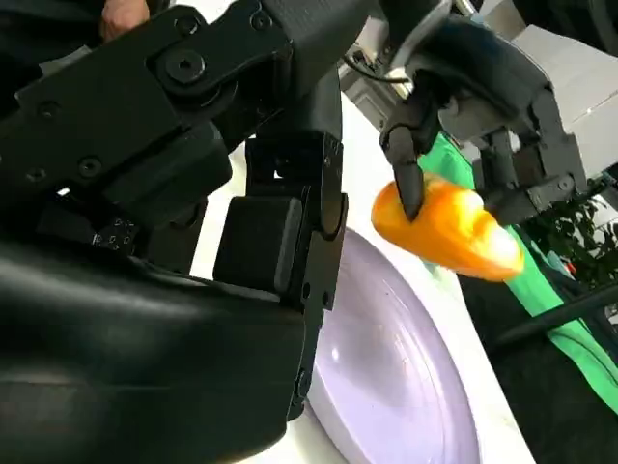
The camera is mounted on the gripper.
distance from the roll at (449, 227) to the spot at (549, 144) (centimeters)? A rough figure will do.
It comes to 6 centimeters.
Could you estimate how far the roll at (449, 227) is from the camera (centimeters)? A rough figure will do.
Its depth is about 19 centimeters.
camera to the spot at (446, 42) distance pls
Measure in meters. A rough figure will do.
Approximately 0.18 meters.
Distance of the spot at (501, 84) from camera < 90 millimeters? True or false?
false
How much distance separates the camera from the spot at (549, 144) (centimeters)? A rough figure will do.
Roughly 18 centimeters.
